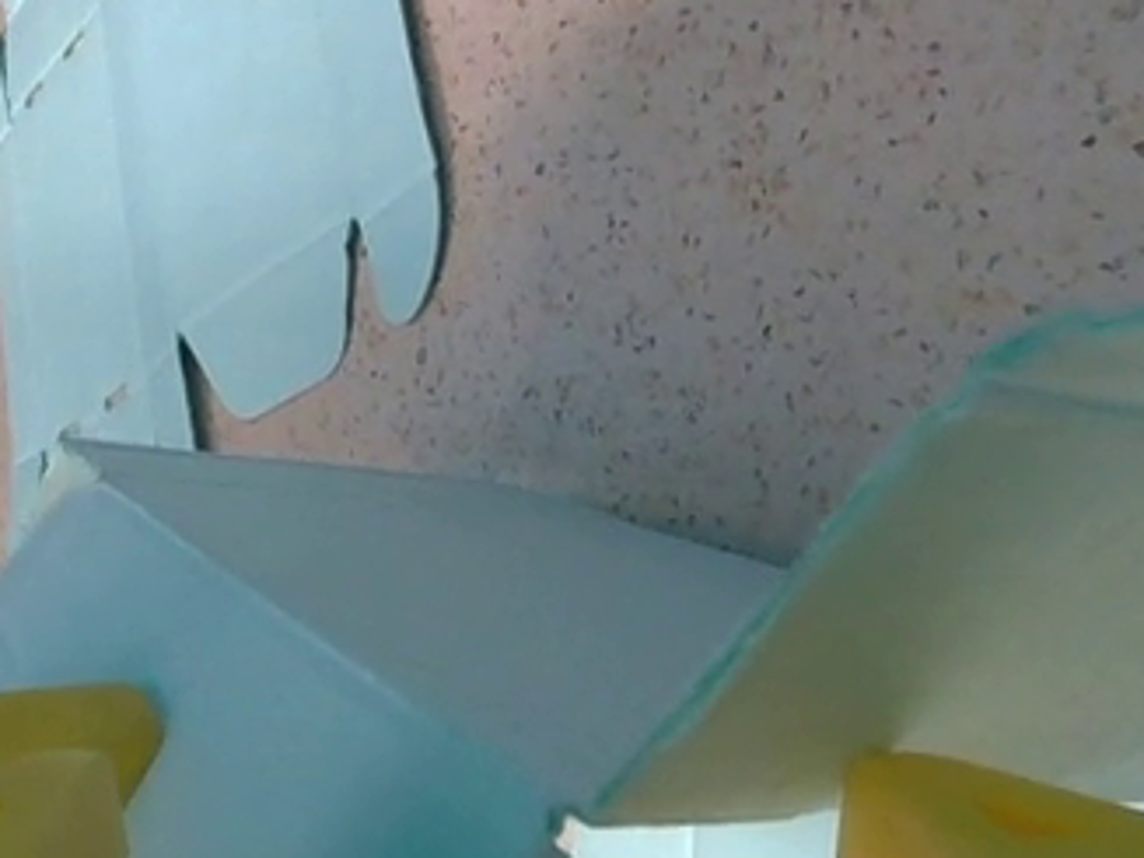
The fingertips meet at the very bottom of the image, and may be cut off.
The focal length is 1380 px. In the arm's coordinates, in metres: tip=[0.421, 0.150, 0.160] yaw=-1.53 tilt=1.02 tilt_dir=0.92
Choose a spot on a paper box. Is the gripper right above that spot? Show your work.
Paper box: pixel (355, 838)
Going straight down, the gripper lands at: (537, 805)
Gap right in the image: about -0.019 m
Gap up in the image: about -0.005 m
Image right, in the arm's axes = (cos(yaw), sin(yaw)) = (cos(-1.53), sin(-1.53)) = (0.041, -0.999)
Image up, in the arm's axes = (-sin(yaw), cos(yaw)) = (0.999, 0.041)
Move = gap right * image right + gap up * image up = -0.019 * (0.041, -0.999) + (-0.005) * (0.999, 0.041) = (-0.006, 0.019) m
Target = tip + move = (0.421, 0.150) + (-0.006, 0.019) = (0.415, 0.169) m
Length of the move = sqrt((-0.006)^2 + 0.019^2) = 0.01992 m
Lined up (within 0.02 m)? 0.01992 < 0.02, so yes
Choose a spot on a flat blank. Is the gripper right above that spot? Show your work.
Flat blank: pixel (194, 124)
Going straight down, the gripper lands at: (537, 805)
Gap right in the image: about -0.329 m
Gap up in the image: about 0.139 m
Image right, in the arm's axes = (cos(yaw), sin(yaw)) = (cos(-1.53), sin(-1.53)) = (0.041, -0.999)
Image up, in the arm's axes = (-sin(yaw), cos(yaw)) = (0.999, 0.041)
Move = gap right * image right + gap up * image up = -0.329 * (0.041, -0.999) + 0.139 * (0.999, 0.041) = (0.125, 0.334) m
Target = tip + move = (0.421, 0.150) + (0.125, 0.334) = (0.546, 0.484) m
Length of the move = sqrt(0.125^2 + 0.334^2) = 0.357 m
Lined up (within 0.02 m)? 0.357 >= 0.02, so no
